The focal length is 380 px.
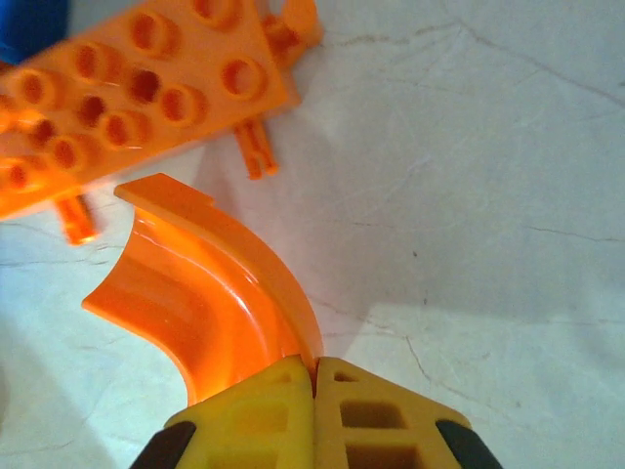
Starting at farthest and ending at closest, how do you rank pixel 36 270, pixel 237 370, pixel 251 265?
pixel 36 270
pixel 237 370
pixel 251 265

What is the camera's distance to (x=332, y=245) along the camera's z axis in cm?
11.3

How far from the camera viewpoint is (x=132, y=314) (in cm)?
9.4

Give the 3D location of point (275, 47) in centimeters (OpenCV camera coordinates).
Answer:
(-0.7, -4.3, 8.7)

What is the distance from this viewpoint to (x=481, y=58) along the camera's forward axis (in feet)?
0.31

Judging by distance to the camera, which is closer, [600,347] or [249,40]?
[249,40]

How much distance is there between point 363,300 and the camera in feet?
0.38

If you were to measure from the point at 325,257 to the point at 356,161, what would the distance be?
29 mm

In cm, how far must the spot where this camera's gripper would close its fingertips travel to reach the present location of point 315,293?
3.0

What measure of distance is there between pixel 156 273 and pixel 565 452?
5.29 inches

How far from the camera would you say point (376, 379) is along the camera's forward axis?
78 millimetres

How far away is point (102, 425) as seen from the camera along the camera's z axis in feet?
0.49

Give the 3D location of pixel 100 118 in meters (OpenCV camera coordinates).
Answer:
(-0.053, -0.030, 0.098)

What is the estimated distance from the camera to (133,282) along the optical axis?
0.314 feet

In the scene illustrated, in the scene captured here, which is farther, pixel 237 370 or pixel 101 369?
pixel 101 369

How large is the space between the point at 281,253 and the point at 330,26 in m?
0.06

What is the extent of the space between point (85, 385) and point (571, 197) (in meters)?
0.17

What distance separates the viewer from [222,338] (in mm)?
101

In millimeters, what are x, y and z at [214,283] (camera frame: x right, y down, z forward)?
(-24, 12, 98)

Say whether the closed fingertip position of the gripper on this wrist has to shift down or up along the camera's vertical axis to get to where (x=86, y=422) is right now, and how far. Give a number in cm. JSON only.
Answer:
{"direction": "down", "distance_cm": 3.8}

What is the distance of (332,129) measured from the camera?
0.10 m

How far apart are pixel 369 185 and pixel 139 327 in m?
0.07

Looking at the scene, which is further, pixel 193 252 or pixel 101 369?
pixel 101 369

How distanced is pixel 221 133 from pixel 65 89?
38mm

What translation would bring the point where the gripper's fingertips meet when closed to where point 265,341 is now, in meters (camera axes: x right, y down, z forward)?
(-0.012, -0.008, 0.006)

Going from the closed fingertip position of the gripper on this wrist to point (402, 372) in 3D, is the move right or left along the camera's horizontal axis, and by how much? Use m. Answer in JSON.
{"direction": "right", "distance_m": 0.028}

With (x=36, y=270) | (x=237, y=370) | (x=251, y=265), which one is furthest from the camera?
(x=36, y=270)
